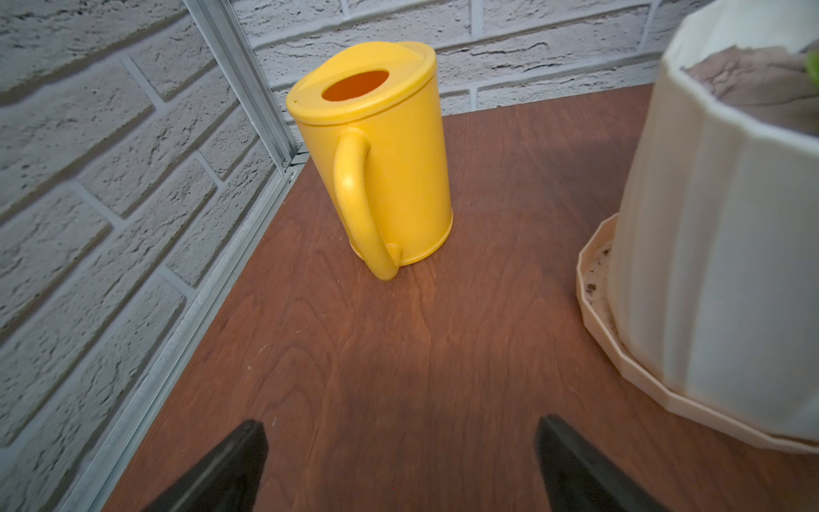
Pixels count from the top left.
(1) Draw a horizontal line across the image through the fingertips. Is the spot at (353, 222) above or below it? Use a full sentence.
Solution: In the image, the spot at (353, 222) is above the fingertips.
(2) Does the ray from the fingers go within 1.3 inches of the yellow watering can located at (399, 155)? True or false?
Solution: false
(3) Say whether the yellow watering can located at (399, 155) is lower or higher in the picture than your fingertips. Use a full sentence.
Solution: In the picture, the yellow watering can located at (399, 155) appears higher than the fingertips.
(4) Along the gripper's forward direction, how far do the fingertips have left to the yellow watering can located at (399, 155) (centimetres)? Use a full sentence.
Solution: Along the tool axis, the yellow watering can located at (399, 155) sits beyond the tool tip by 11.8 centimetres.
